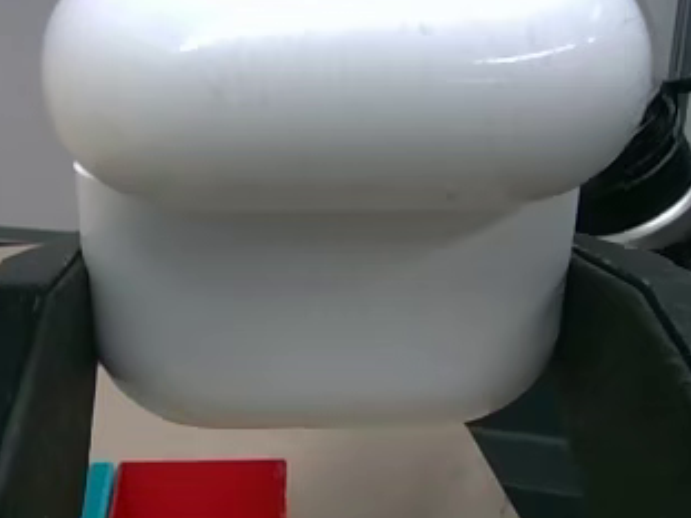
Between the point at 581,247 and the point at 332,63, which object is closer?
the point at 332,63

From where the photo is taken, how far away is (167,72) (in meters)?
0.068

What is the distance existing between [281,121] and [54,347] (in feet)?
0.098

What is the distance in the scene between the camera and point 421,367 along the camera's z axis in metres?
0.091

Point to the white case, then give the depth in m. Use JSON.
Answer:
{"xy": [332, 201], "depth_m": 0.077}

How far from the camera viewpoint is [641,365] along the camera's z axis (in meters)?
0.079

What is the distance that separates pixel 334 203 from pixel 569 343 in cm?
3.4

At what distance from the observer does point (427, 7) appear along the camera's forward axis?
0.072 meters

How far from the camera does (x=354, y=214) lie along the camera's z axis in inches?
3.28

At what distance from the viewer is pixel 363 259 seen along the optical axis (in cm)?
8.6

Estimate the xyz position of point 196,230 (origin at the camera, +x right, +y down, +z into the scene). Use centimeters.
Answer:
(-1.4, -0.3, 8.3)

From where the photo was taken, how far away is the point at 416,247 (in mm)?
86

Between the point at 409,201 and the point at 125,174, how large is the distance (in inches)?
0.98

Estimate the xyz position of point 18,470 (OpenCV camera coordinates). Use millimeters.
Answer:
(-24, 16, 63)

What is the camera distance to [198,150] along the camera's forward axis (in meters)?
0.071

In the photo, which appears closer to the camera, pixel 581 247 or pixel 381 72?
pixel 381 72

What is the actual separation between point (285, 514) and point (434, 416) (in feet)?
0.967
